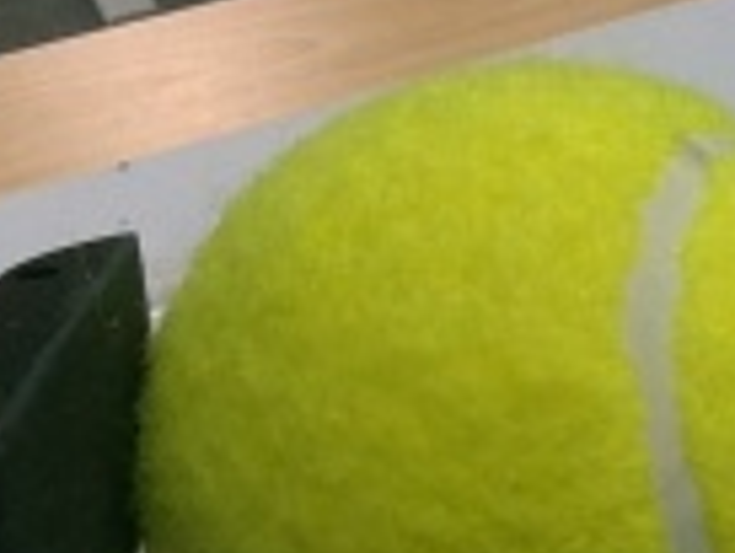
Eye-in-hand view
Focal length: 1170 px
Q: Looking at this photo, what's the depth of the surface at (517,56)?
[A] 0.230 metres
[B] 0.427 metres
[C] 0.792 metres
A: B
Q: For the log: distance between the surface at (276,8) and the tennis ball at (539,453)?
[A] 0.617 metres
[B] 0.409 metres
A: B
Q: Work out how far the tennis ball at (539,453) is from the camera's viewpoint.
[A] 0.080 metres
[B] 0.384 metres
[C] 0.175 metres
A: A
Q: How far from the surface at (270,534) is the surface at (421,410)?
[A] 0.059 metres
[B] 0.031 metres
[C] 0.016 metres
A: C
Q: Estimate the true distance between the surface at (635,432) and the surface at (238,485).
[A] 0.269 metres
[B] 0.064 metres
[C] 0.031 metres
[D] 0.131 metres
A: C
